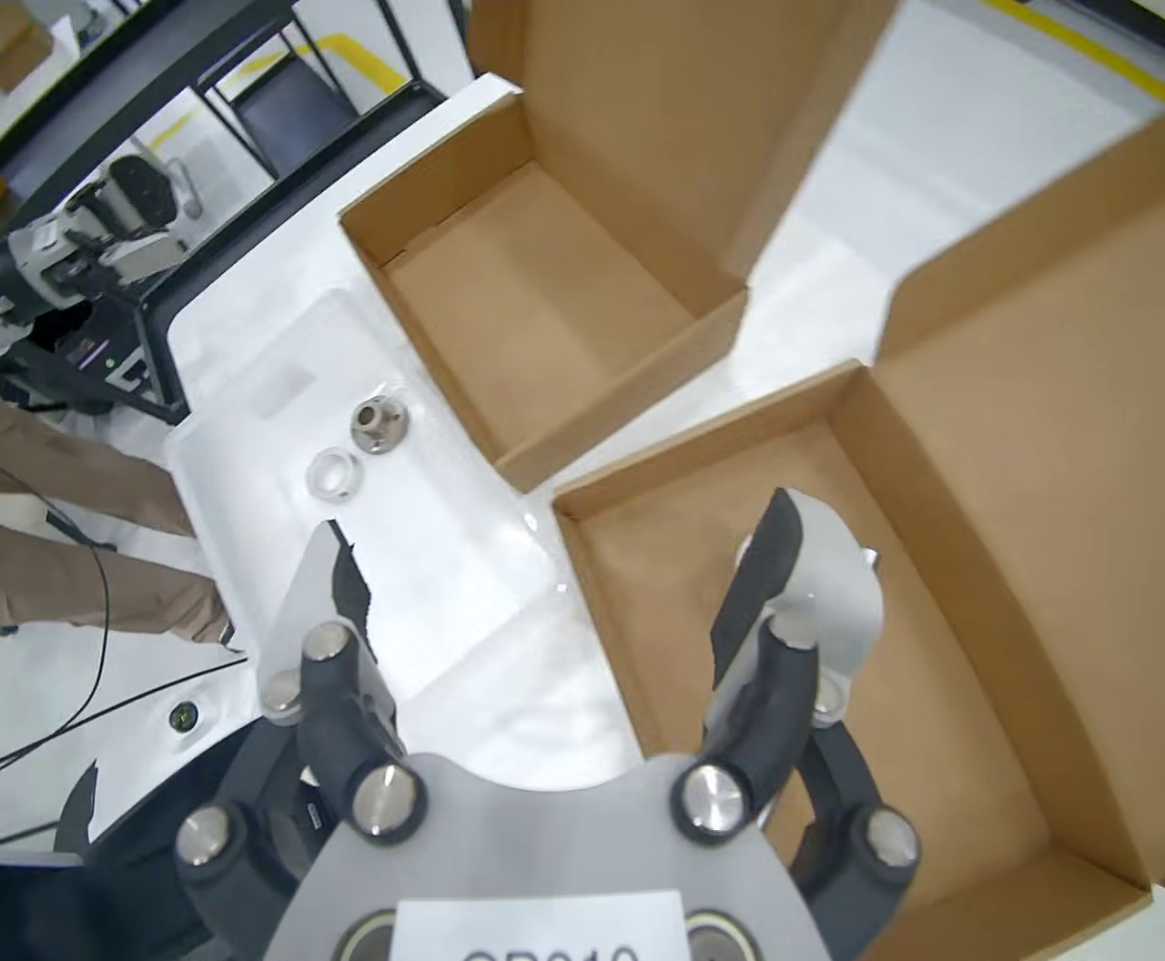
- What width must the gripper clear to close on the metal hub, in centimeters? Format: JSON
- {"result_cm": 5.0}
- How far does the metal hub lie from the point of view of this shot, in centimeters? Format: JSON
- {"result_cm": 38.5}
